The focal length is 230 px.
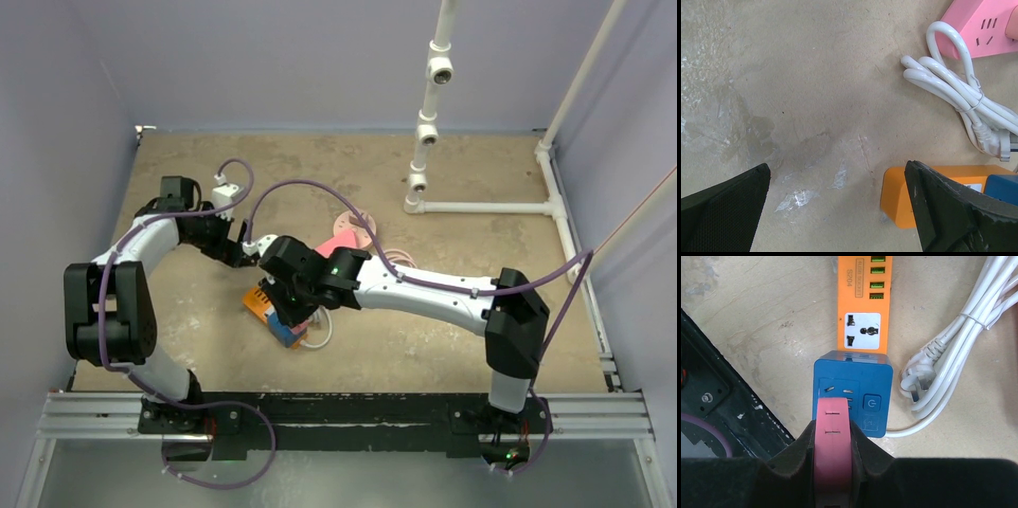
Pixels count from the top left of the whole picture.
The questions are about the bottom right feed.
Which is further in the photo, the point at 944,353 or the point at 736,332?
the point at 736,332

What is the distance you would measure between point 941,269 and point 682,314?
0.304 m

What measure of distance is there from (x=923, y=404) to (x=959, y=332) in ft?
0.233

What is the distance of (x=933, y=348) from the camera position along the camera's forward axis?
221 millimetres

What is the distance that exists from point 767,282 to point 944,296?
189 millimetres

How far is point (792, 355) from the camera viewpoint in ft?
0.882

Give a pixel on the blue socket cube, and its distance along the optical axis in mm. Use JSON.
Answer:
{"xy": [852, 374], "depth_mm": 169}

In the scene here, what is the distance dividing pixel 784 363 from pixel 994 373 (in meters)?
0.230

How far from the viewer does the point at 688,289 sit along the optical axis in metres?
0.267

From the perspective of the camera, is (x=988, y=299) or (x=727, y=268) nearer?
(x=988, y=299)

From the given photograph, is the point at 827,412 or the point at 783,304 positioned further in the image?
the point at 783,304

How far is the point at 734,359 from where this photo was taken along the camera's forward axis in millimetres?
281

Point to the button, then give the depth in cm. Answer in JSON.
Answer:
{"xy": [870, 402], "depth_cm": 17.2}

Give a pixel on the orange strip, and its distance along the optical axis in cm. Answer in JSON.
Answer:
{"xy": [856, 303], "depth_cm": 21.5}

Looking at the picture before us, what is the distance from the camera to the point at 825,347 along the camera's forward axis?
0.260m

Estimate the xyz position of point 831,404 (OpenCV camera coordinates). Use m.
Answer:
(-0.010, 0.013, 0.133)

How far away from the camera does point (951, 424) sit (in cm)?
26.0

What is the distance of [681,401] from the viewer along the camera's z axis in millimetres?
296

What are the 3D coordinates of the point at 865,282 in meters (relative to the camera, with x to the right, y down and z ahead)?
(0.014, -0.090, 0.209)

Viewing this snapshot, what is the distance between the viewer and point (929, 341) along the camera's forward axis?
0.235m
